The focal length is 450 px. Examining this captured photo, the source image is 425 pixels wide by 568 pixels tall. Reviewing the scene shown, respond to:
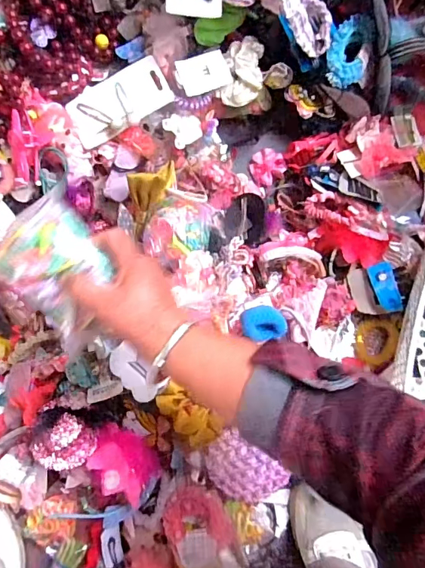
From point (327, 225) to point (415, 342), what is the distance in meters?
0.177

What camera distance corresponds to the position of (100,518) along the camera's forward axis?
0.551 m

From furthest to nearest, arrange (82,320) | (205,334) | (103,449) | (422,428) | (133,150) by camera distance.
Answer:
(133,150), (103,449), (82,320), (205,334), (422,428)

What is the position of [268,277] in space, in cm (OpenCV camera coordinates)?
(7.4, -0.9, 60.1)

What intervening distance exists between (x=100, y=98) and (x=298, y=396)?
1.445ft

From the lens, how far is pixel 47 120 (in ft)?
1.762

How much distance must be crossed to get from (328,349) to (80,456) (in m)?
0.324

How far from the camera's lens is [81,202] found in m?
0.551

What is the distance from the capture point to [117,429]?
0.516 m

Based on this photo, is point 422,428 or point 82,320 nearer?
point 422,428

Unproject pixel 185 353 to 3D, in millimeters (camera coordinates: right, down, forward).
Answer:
(-21, 54, 352)

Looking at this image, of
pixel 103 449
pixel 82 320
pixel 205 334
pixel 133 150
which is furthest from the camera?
pixel 133 150

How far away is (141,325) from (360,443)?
17.8 centimetres

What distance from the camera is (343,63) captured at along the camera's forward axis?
22.92 inches

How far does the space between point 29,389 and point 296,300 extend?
333mm

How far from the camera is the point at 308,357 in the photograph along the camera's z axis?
33.6cm

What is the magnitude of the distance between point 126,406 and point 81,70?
419mm

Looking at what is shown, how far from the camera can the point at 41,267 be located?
38.8 cm

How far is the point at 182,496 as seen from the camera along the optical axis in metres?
0.556

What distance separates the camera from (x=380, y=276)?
58.4 centimetres

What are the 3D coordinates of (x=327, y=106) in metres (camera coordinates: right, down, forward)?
(0.157, -0.241, 0.613)

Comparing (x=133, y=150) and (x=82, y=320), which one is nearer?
(x=82, y=320)

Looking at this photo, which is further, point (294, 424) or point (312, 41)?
point (312, 41)
